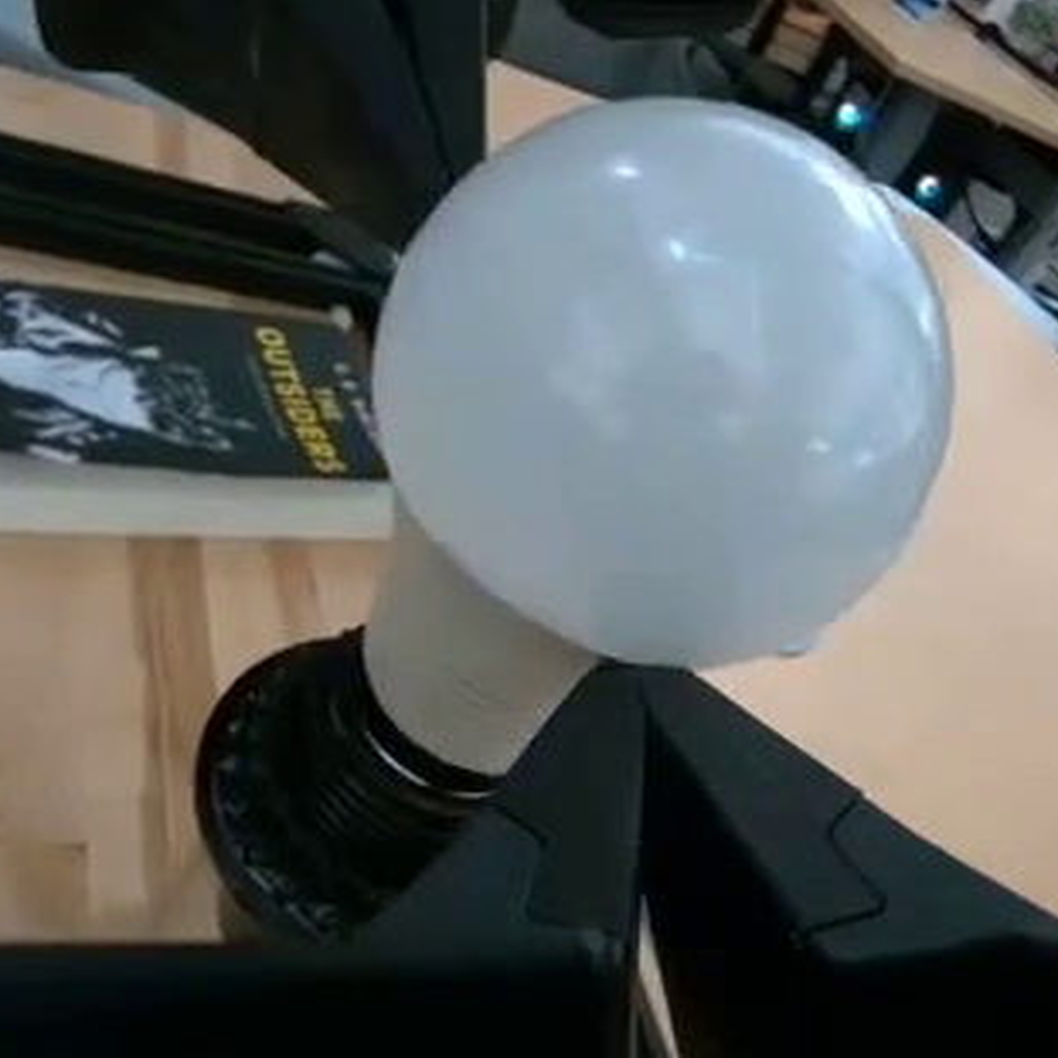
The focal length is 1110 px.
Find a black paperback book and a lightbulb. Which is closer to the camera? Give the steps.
Black paperback book: pixel (42, 372), depth ≈ 44.2 cm
Lightbulb: pixel (665, 379), depth ≈ 10.2 cm
Depths: 10.2 < 44.2
Closer to the camera: lightbulb
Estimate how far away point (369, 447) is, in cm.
49.7
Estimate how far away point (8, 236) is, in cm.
51.5
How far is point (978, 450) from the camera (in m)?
0.858
